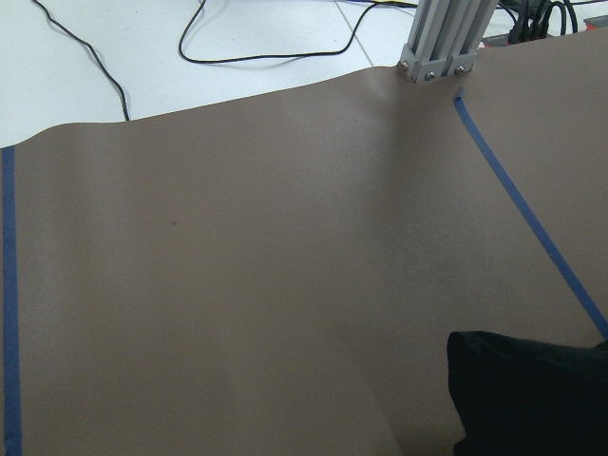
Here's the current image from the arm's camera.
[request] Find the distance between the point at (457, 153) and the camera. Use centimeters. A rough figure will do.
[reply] Close to 39 centimeters.
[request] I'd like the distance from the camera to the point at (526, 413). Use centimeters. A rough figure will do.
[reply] Depth: 24 centimeters.
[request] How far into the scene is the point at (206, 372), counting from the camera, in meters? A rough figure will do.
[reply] 0.29 meters, roughly.
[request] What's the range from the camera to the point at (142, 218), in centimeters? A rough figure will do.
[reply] Roughly 35 centimeters.
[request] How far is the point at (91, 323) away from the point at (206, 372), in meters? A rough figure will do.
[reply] Straight line: 0.09 meters.
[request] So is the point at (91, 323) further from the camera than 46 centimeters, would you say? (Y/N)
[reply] N
